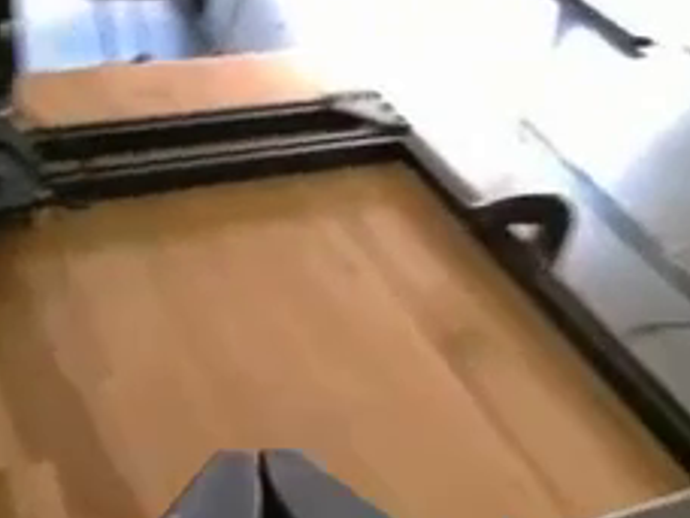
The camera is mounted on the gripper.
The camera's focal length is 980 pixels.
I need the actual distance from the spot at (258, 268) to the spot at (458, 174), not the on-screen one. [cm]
20.5 centimetres or so.
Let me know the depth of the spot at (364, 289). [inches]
Somewhere near 27.4 inches.
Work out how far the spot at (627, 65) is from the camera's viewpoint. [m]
The camera is 3.252 metres from the spot at (627, 65).
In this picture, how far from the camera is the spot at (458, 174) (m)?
Its depth is about 0.809 metres.
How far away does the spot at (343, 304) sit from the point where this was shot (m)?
About 0.675 metres from the camera.
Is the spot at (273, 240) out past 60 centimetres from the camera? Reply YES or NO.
YES
